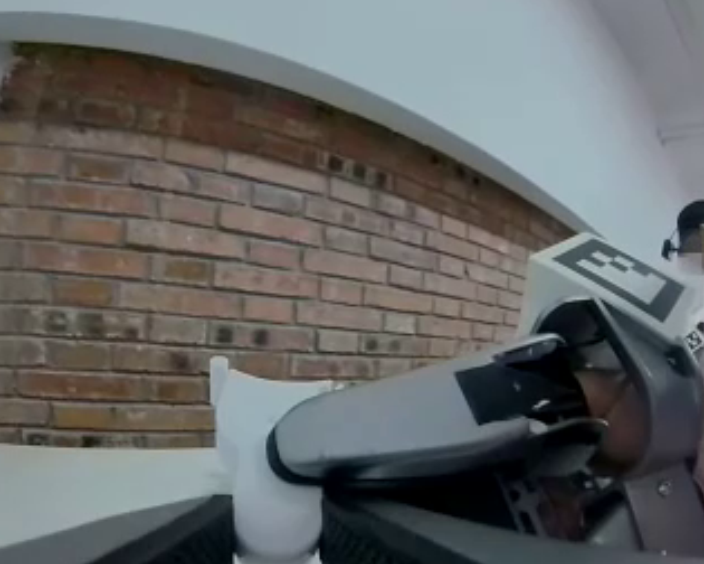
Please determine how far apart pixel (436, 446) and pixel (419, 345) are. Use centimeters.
86 centimeters
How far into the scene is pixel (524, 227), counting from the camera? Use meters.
1.23 meters
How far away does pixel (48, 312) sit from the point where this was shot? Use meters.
0.44 meters
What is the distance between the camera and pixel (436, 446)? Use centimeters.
9 centimeters
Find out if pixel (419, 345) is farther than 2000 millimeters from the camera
No
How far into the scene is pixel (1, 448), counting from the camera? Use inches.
10 inches
